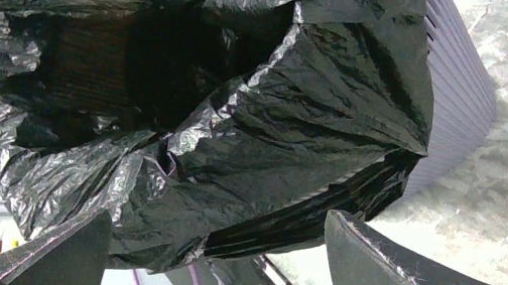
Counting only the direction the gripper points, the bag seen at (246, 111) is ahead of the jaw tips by 2.2cm.
